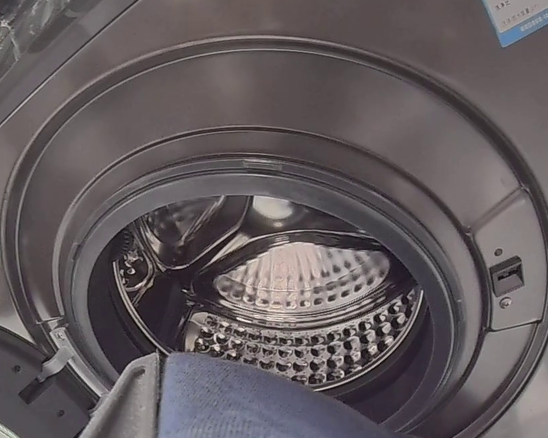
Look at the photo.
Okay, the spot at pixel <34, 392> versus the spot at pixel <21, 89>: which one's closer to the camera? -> spot at pixel <21, 89>
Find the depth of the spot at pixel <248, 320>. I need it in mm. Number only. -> 586
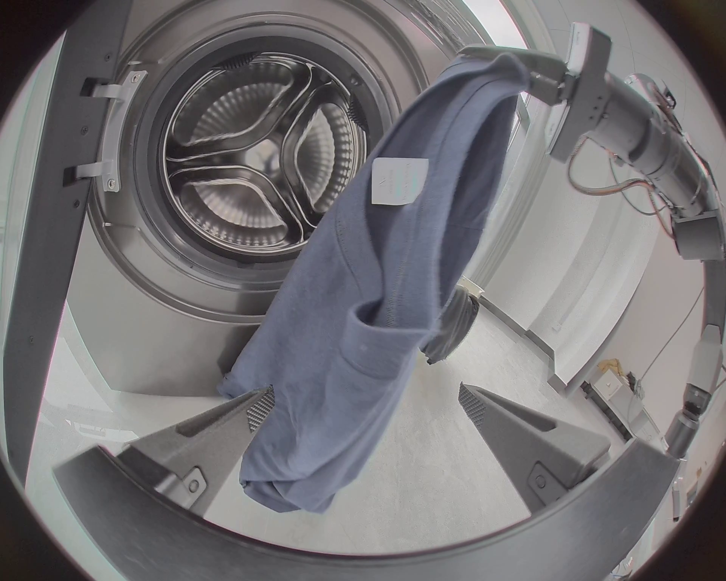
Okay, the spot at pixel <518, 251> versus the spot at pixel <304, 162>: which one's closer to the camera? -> spot at pixel <304, 162>
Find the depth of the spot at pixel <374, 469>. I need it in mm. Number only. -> 342
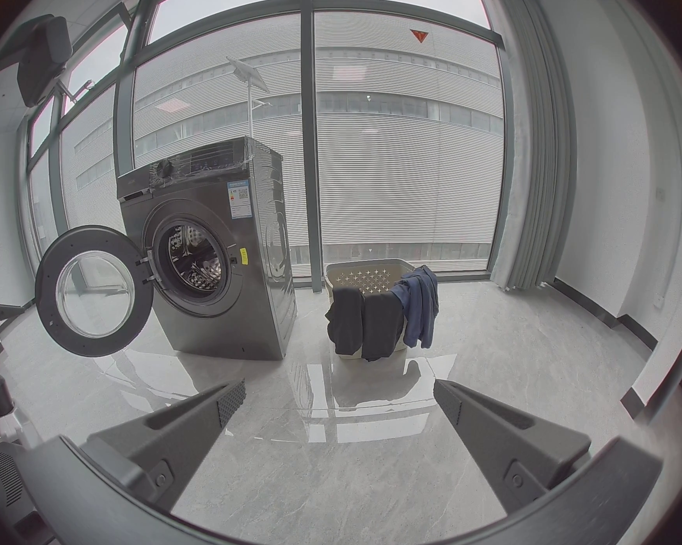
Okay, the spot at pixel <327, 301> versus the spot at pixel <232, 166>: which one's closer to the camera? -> spot at pixel <232, 166>
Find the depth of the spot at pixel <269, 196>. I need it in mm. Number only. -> 674
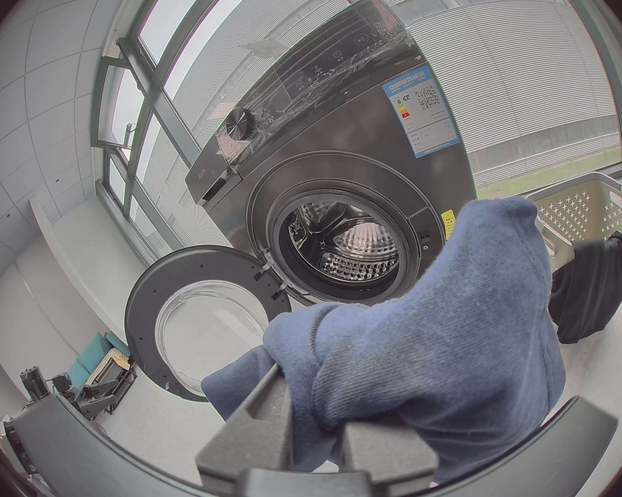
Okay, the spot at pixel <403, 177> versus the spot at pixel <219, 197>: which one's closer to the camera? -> spot at pixel <403, 177>
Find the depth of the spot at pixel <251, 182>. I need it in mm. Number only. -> 372
